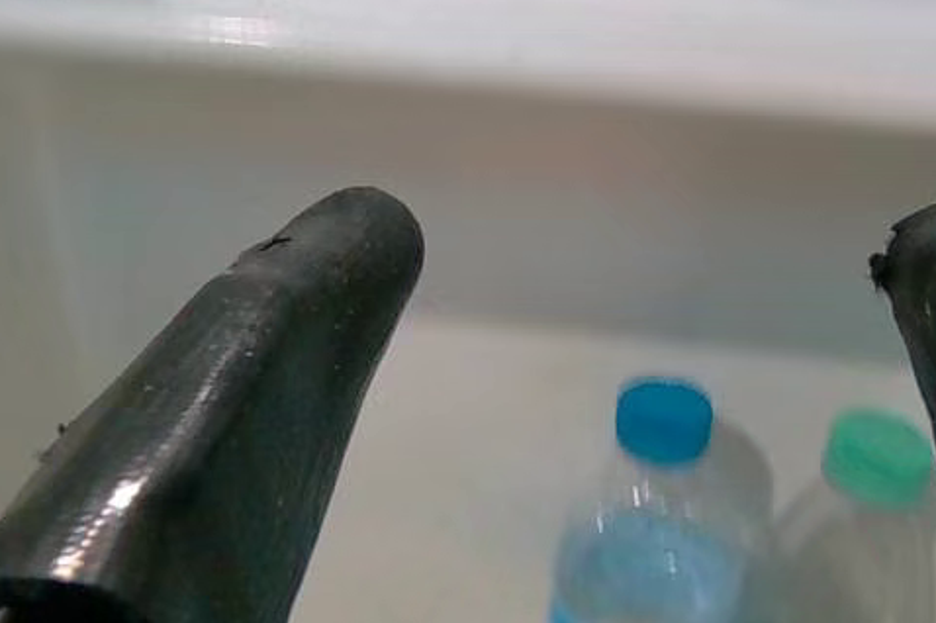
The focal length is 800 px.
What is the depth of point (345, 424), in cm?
8.3
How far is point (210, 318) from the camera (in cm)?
7.0
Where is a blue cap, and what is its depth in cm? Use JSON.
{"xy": [660, 414], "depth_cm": 21.7}
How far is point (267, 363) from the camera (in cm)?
6.5
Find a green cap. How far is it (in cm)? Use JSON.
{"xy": [880, 459], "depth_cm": 21.0}
